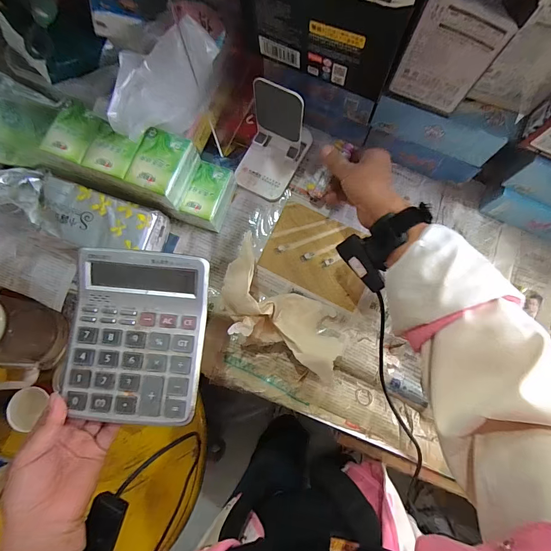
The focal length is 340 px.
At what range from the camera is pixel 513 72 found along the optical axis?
333mm

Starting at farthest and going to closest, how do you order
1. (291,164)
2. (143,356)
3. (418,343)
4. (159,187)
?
(291,164) > (159,187) > (143,356) > (418,343)

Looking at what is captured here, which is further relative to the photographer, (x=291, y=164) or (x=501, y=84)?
(x=291, y=164)

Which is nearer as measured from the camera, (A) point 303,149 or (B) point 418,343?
(B) point 418,343

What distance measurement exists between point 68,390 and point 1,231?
11.63 inches

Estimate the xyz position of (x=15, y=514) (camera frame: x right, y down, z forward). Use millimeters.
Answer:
(-214, 196, 276)

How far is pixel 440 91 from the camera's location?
34.8cm

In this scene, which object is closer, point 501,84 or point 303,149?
point 501,84

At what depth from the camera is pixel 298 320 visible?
440 millimetres

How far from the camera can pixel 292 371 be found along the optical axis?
45.5 cm

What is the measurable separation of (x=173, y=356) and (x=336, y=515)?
24.4 cm

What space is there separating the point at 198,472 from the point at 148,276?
1.793 feet

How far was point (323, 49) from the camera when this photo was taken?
0.342m

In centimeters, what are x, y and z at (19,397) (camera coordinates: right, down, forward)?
(-49.0, 23.4, 64.6)

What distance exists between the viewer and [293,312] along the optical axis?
17.29 inches

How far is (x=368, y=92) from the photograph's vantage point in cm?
37.8

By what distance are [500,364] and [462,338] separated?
33mm

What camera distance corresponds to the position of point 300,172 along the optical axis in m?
0.480

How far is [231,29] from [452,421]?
49.1 centimetres

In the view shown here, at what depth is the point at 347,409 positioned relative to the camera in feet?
1.449

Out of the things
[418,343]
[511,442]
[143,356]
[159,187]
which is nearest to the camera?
[511,442]

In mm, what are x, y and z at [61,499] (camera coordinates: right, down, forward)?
(-188, 197, 296)

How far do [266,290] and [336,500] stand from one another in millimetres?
265
